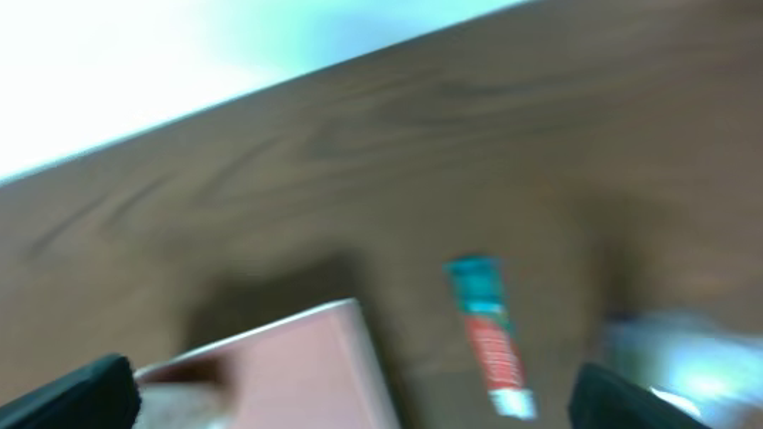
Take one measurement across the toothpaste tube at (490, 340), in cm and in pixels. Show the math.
Actual size ≈ 14.9 cm
Edge pixels: (469, 255), (510, 415)
Size in pixels = √((510 − 469)² + (415 − 255)²) = 165 px
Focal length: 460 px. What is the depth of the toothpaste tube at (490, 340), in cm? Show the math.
Distance from the camera = focal length × actual size ÷ size in pixels = 460 × 14.9 ÷ 165 = 41.5 cm
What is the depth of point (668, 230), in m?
0.437
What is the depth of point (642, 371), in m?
0.409
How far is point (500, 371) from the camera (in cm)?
42.4
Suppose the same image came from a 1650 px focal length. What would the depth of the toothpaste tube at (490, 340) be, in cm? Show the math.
Distance from the camera = focal length × actual size ÷ size in pixels = 1650 × 14.9 ÷ 165 = 149.0 cm
